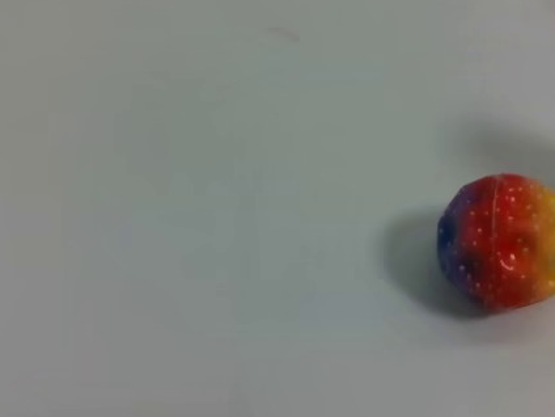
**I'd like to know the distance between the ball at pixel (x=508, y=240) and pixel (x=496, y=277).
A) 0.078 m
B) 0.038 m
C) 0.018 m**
C) 0.018 m

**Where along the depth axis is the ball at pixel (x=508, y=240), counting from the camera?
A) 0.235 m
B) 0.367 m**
B) 0.367 m

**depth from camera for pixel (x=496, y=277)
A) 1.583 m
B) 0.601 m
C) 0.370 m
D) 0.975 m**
C) 0.370 m

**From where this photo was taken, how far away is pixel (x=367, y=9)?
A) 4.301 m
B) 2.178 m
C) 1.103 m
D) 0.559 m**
D) 0.559 m

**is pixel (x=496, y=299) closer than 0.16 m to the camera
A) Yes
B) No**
B) No

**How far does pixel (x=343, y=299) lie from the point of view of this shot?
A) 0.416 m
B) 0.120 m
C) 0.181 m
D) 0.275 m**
A) 0.416 m

